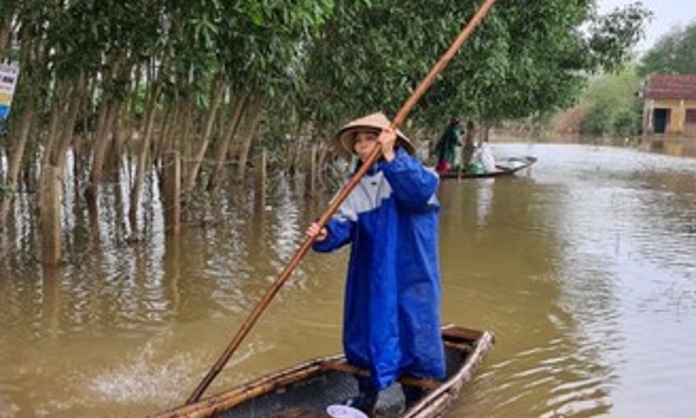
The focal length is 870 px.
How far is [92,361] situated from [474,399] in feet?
8.95

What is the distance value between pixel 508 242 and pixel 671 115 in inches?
1737

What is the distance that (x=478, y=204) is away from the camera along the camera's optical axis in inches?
679

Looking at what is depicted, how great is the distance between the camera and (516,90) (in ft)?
60.7

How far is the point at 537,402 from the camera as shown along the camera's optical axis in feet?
20.3

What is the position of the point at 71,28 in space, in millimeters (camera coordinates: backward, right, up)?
(-8293, -2743, 1788)

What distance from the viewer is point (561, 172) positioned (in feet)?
86.0

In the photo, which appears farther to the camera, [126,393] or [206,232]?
[206,232]

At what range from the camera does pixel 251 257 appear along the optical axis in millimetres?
10500

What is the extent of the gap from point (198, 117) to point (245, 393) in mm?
11959

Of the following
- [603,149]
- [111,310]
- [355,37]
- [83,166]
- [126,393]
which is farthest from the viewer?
[603,149]

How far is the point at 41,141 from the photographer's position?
14.2m

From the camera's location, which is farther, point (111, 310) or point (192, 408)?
point (111, 310)

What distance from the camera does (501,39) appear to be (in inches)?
464

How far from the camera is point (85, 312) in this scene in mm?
7544

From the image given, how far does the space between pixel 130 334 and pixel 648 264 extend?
6.95 metres

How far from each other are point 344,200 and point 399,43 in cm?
718

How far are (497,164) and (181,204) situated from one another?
14.3m

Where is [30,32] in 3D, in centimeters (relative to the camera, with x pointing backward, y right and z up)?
(-850, -324, 180)

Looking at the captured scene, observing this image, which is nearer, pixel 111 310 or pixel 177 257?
pixel 111 310

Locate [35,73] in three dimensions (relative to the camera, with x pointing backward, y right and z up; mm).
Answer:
(-8907, -3339, 1444)

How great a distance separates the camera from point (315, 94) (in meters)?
13.5

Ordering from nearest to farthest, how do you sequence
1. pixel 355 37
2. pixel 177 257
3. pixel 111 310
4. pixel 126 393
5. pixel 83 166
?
pixel 126 393 → pixel 111 310 → pixel 177 257 → pixel 355 37 → pixel 83 166
